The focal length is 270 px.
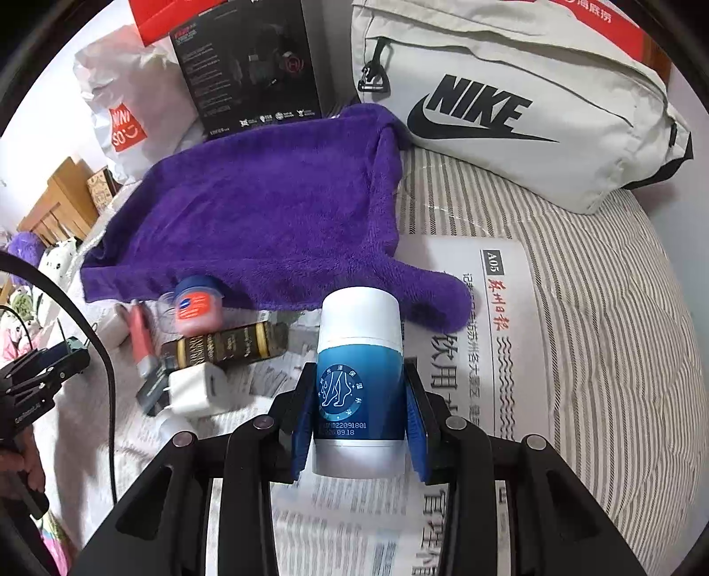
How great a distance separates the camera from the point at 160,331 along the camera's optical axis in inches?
6.91

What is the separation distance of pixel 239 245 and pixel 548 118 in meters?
0.281

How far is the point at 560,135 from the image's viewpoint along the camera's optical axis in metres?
0.149

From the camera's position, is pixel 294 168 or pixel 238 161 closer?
pixel 294 168

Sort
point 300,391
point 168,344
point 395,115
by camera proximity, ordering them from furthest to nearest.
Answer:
point 395,115, point 168,344, point 300,391

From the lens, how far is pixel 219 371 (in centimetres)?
14.6

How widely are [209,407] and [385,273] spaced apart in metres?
0.119

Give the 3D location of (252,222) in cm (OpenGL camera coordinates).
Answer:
(-9.3, 6.8, -21.6)

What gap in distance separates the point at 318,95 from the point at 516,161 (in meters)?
0.275

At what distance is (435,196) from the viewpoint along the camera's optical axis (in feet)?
0.717

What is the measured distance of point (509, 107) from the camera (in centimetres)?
16.1

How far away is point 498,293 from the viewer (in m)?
0.158

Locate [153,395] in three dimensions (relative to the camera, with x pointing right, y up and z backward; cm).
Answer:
(-14.1, -6.4, -13.8)

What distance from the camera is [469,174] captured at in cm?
23.4

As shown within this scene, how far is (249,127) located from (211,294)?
0.343 m

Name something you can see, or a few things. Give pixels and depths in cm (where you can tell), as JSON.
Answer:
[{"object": "white charger", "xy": [197, 390], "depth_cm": 12.4}, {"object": "small pink jar", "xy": [195, 306], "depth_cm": 14.6}, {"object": "striped bed cover", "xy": [611, 319]}, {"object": "dark brown tube", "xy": [226, 346], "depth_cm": 14.9}, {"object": "Nike bag", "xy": [509, 102], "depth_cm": 15.8}, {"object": "purple towel", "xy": [266, 222], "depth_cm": 21.4}]

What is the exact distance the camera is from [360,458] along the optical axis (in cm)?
8.3
